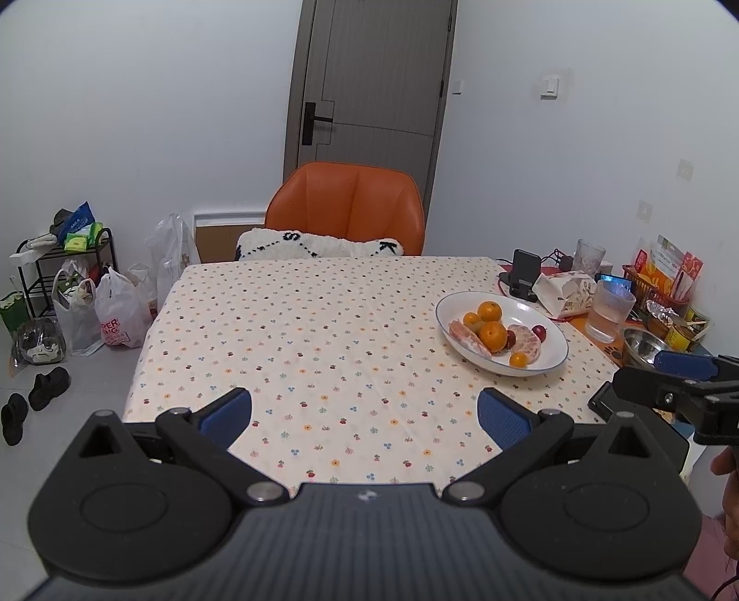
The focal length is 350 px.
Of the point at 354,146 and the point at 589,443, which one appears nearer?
the point at 589,443

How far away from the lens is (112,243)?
4.989ft

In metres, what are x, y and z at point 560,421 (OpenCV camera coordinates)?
(0.056, 0.032, 0.083)

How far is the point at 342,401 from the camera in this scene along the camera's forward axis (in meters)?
0.363

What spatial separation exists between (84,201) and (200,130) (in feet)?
2.580

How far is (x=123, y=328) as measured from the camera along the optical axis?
4.256 ft

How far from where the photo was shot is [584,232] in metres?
1.017

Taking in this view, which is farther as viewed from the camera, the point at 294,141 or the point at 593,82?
the point at 294,141

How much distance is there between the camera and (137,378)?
0.336 metres

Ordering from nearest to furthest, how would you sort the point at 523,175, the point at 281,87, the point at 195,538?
the point at 195,538 < the point at 523,175 < the point at 281,87

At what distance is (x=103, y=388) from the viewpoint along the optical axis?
117.6 cm

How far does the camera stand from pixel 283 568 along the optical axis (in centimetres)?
3.8

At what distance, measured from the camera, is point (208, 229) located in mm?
1632

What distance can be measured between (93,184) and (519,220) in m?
2.164

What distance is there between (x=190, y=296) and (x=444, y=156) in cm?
174.9

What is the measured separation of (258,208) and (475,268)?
1388mm

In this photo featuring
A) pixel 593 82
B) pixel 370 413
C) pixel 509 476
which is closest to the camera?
pixel 509 476

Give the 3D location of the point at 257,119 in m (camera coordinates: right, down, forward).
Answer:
(-0.560, -0.973, 1.520)

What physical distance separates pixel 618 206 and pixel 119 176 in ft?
7.330

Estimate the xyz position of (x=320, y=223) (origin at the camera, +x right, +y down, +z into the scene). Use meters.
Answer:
(-0.142, -0.261, 1.028)

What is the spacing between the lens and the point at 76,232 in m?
1.315

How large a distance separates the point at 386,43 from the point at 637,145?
1.408 metres

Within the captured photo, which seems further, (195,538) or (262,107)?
(262,107)
